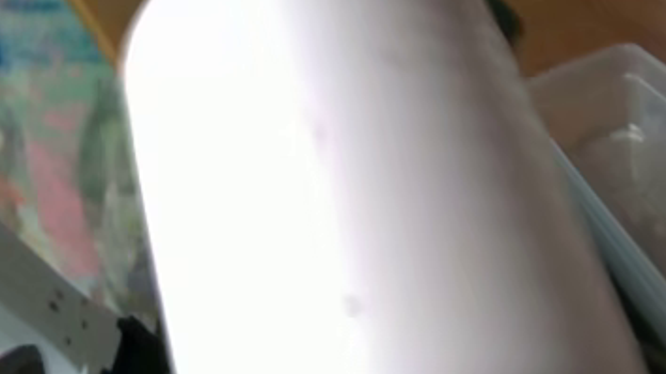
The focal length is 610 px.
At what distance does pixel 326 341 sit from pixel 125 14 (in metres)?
0.880

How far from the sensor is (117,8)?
0.849m

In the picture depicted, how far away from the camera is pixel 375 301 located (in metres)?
0.068

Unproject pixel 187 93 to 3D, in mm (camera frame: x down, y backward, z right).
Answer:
(-14, -90, -21)

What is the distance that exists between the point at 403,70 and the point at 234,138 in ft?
0.083

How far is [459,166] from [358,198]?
0.014 meters

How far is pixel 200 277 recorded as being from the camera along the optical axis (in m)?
0.078

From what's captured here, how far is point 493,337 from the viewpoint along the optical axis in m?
0.066

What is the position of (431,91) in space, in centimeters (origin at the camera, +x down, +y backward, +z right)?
(-1.3, -8.4, 1.4)

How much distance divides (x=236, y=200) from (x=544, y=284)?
0.039 m

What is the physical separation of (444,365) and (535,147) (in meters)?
0.039

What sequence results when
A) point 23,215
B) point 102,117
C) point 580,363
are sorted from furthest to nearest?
1. point 23,215
2. point 102,117
3. point 580,363

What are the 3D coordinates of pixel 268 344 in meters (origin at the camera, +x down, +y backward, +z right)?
(0.018, -0.069, -0.007)

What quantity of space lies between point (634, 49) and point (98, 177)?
796mm

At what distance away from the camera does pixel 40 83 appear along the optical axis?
911 mm

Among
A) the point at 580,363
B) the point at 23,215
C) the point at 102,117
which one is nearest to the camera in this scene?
the point at 580,363

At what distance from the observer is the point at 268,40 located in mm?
88

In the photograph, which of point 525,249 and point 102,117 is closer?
point 525,249

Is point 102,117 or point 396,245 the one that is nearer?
point 396,245

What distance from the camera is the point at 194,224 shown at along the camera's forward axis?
8.1cm

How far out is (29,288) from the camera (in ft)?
1.320

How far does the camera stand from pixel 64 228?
3.174 feet

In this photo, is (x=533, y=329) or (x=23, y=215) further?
(x=23, y=215)
